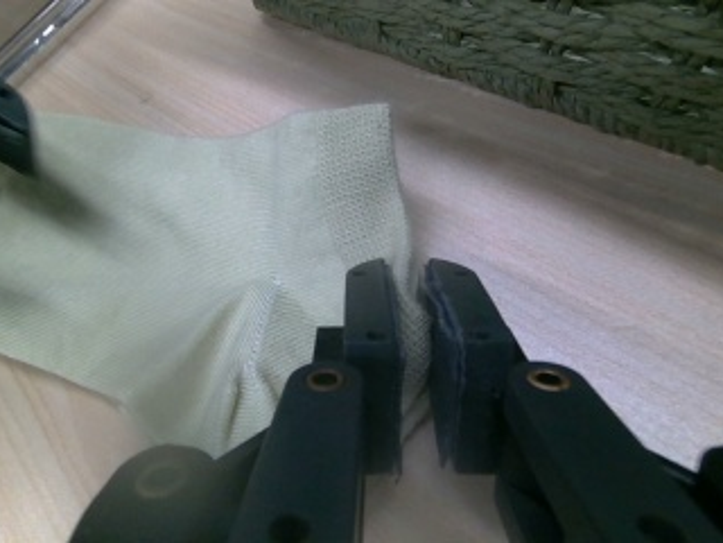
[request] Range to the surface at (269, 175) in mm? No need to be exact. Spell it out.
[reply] one hundred twenty-six millimetres
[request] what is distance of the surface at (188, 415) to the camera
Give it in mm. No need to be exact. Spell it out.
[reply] ninety-seven millimetres
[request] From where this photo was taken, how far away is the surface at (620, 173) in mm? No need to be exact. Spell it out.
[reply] one hundred sixteen millimetres
